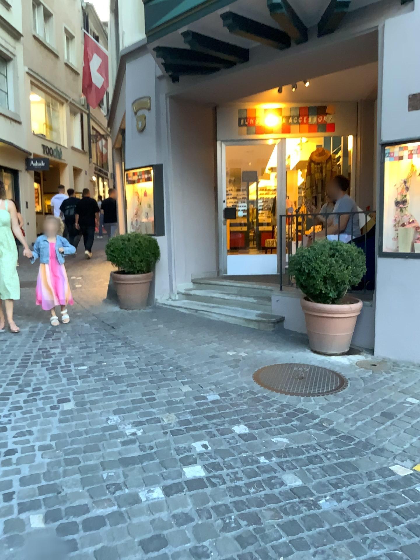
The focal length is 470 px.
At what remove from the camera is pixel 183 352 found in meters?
4.30

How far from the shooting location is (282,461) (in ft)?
7.95

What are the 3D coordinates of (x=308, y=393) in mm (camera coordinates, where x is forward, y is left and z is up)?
(3359, -714, -862)

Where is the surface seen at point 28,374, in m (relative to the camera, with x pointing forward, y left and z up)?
(3.66, 1.42, -0.79)

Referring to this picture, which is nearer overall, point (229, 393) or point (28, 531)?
point (28, 531)

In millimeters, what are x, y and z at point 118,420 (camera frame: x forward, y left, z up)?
(2879, 561, -901)

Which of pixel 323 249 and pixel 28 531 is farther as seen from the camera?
pixel 323 249

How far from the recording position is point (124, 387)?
3.42 m

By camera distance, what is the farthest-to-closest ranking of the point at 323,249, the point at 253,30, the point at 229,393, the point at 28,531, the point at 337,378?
1. the point at 253,30
2. the point at 323,249
3. the point at 337,378
4. the point at 229,393
5. the point at 28,531

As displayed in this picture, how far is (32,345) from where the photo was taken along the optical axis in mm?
4410

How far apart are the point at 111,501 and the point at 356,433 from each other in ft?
4.84

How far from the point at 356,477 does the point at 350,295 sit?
2524mm

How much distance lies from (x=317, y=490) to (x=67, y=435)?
1.41 metres

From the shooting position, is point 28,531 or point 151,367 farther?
point 151,367

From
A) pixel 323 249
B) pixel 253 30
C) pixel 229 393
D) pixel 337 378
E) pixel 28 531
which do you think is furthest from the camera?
pixel 253 30

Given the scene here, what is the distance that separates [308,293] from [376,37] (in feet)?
7.73

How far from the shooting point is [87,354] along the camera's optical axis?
417 centimetres

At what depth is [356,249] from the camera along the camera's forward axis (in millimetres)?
4230

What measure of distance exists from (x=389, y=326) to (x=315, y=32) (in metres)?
2.84

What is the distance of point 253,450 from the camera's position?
8.30 feet

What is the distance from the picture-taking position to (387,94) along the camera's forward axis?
4008 mm

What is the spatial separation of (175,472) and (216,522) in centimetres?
42

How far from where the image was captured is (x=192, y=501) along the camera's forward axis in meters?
2.08
